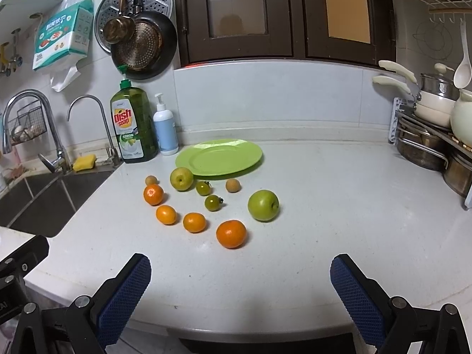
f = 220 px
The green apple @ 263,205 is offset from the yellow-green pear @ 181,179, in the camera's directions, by 154 mm to the right, 46 mm down and 99 mm back.
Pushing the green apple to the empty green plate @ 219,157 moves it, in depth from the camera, farther
